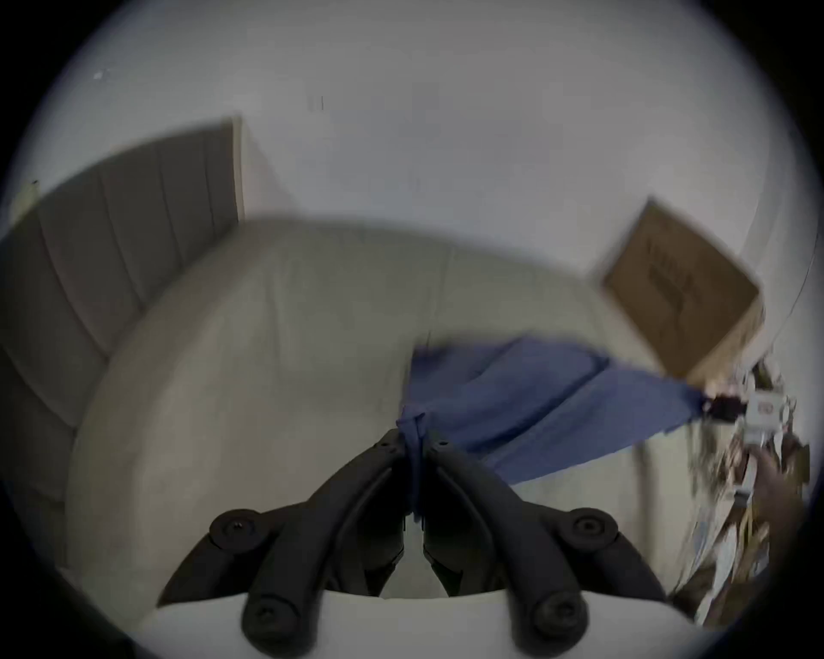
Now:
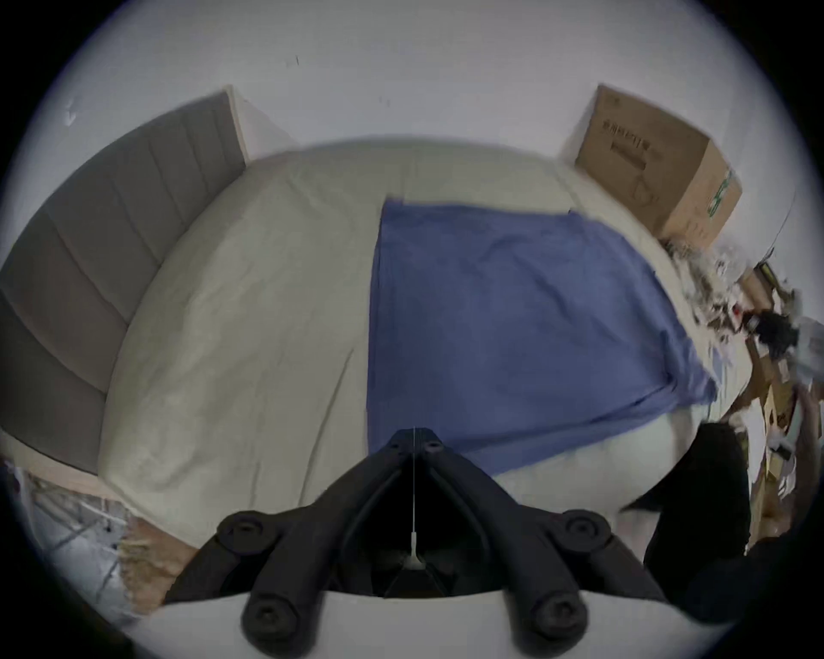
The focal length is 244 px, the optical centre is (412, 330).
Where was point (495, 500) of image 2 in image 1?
on the gripper
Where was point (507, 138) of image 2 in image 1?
[542, 252]
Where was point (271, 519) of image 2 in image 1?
on the gripper
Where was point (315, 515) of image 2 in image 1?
on the gripper
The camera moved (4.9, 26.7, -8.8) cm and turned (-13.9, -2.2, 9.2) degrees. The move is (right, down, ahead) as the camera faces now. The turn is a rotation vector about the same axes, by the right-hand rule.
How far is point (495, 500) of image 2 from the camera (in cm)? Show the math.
Same point in image 1: it moves with the camera, so can't triangulate
Estimated depth ≈ 5.8 cm
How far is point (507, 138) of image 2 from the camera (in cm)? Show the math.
Same point in image 1: (542, 252)
Lens distortion: too large to triangulate
Estimated depth ≈ 78.4 cm
